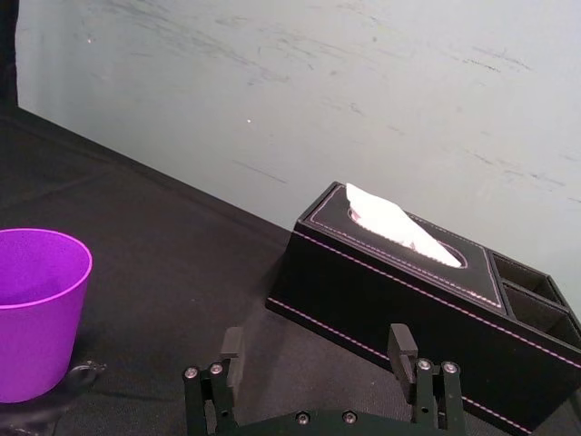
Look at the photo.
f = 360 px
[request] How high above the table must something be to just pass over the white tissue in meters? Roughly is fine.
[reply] Its top is 0.11 meters up.
